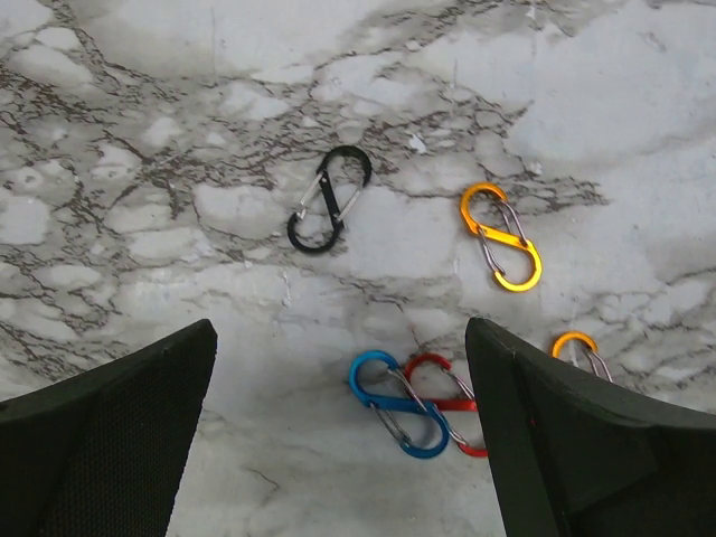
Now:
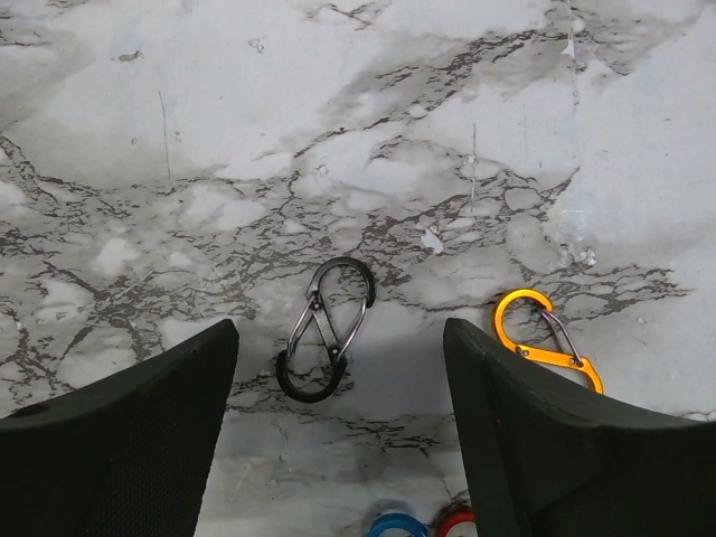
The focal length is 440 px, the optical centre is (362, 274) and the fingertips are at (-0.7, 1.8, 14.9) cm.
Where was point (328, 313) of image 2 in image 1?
[332, 191]
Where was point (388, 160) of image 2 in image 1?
[388, 79]
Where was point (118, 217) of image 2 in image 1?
[168, 101]
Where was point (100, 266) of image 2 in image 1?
[149, 138]
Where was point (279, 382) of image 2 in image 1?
[288, 239]
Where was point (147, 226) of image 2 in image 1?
[191, 110]
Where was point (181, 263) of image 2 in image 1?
[217, 141]
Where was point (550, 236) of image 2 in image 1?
[508, 149]
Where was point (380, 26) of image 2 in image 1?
out of view
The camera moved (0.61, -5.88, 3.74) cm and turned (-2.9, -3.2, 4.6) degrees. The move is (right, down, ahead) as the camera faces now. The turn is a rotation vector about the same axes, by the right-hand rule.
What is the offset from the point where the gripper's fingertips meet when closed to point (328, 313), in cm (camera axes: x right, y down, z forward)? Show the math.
Match in image 1: (332, 191)
Lens distortion: small
Without the rotation = (332, 191) rotated by (2.9, 3.2, -4.6) degrees = (349, 170)
Parallax in y = 170 - 313 = -143 px
Pixels from centre = 170 - 274 = -104 px
Depth = (focal length · move down - pixels from centre · move ahead) / parallax = (440 · (-5.88) - (-104) · 3.74) / (-143) = (-2587.2 - (-388.96)) / (-143) = -2198.24 / (-143) = 15.4 cm
Right of the camera = (x - centre x) · depth / focal length = (328 - 362) · 15.4 / 440 = -1.2 cm
Down from the camera = (y - centre y) · depth / focal length = (313 - 274) · 15.4 / 440 = 1.4 cm
From the fingertips = (right, down, depth) - fingertips = (-1.2, 1.4, 15.4) - (-0.7, 1.8, 14.9) = (-0.5, -0.4, 0.5) cm
Between the fingers? maybe
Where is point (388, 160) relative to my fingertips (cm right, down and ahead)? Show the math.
Match in image 1: (388, 79)
Lens distortion: small
Without the rotation = (388, 79) rotated by (2.9, 3.2, -4.6) degrees = (397, 48)
Parallax in y = 48 - 160 = -112 px
Pixels from centre = 48 - 274 = -226 px
Depth = (focal length · move down - pixels from centre · move ahead) / parallax = (440 · (-5.88) - (-226) · 3.74) / (-112) = (-2587.2 - (-845.24)) / (-112) = -1741.96 / (-112) = 15.6 cm
Right of the camera = (x - centre x) · depth / focal length = (388 - 362) · 15.6 / 440 = 0.9 cm
Down from the camera = (y - centre y) · depth / focal length = (160 - 274) · 15.6 / 440 = -4.0 cm
From the fingertips = (right, down, depth) - fingertips = (0.9, -4.0, 15.6) - (-0.7, 1.8, 14.9) = (1.6, -5.8, 0.7) cm
Between the fingers? no
